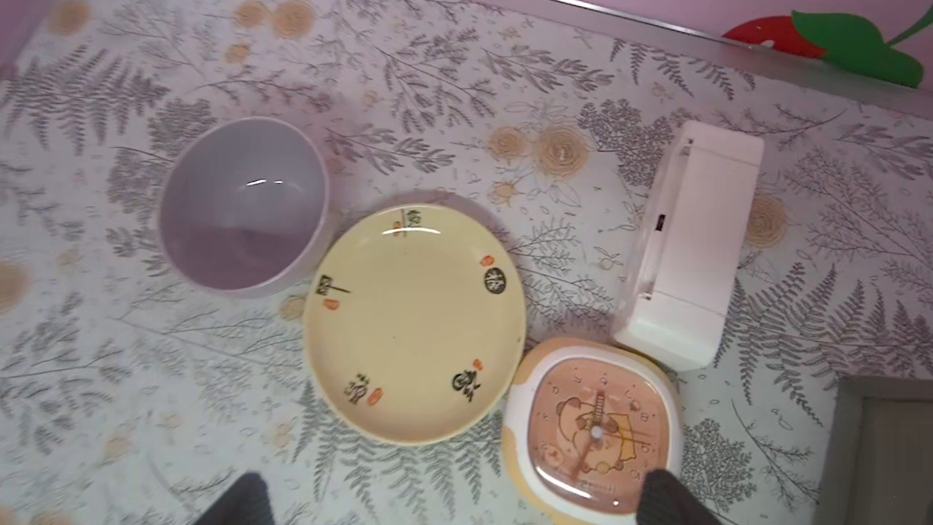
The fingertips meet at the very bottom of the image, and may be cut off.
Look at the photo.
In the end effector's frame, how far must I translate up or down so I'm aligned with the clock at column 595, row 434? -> 138 mm down
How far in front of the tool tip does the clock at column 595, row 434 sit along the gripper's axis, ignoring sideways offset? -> 141 mm
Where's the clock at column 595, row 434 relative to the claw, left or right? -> right
